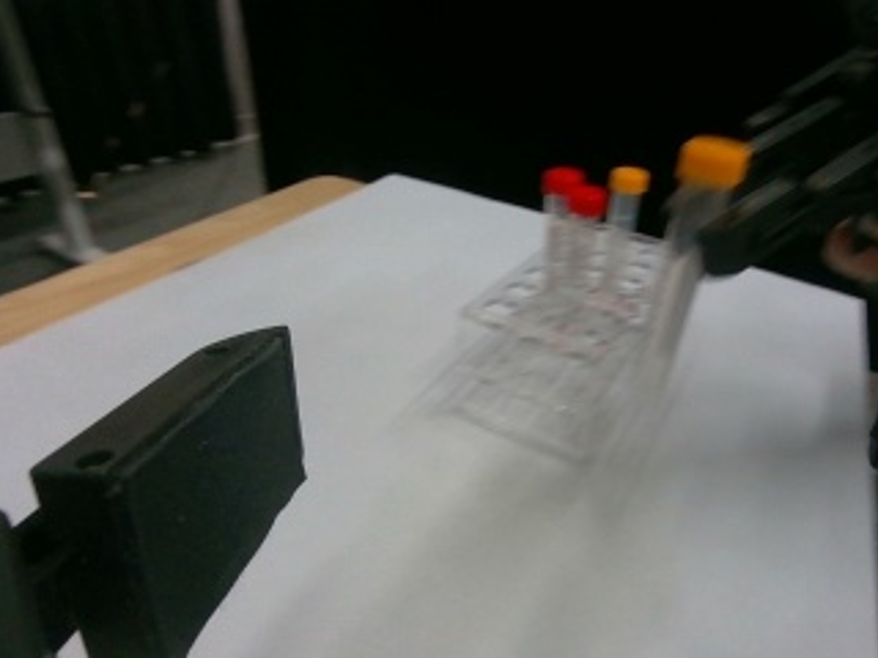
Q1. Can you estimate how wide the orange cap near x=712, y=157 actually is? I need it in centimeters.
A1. Approx. 2.2 cm

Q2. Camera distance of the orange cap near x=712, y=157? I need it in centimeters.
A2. Approx. 19.8 cm

